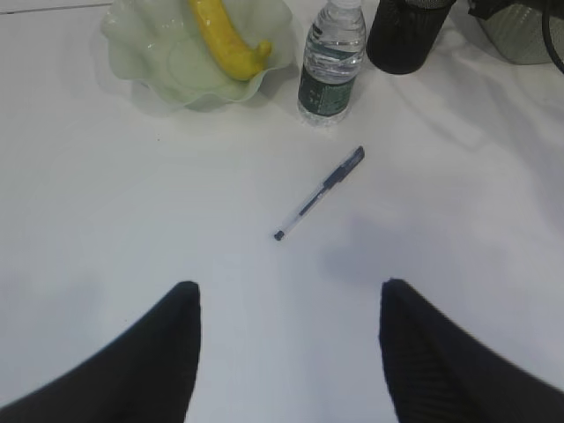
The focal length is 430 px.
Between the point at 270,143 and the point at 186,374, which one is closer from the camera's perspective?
the point at 186,374

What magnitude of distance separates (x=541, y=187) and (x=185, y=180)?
0.40 m

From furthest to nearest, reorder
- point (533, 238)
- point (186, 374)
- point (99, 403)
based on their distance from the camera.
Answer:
point (533, 238), point (186, 374), point (99, 403)

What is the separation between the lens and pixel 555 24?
504mm

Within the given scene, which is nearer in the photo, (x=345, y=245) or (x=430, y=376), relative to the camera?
(x=430, y=376)

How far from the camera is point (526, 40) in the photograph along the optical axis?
54.5 centimetres

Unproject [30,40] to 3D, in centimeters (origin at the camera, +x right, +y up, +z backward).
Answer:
(-31.3, 19.4, -54.3)

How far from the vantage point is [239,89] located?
0.52 m

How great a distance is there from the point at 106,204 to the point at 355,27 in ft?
1.00

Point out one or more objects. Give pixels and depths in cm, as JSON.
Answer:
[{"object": "pen", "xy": [319, 194], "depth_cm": 47.5}]

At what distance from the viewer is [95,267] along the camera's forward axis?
42.7 centimetres

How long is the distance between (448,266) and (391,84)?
241mm

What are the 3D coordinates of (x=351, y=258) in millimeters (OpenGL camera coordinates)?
(71, -64, -449)

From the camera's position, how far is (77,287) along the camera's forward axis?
418 mm

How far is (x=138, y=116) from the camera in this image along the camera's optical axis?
0.51 metres

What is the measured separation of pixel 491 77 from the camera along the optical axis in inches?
22.44

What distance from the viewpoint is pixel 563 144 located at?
530mm
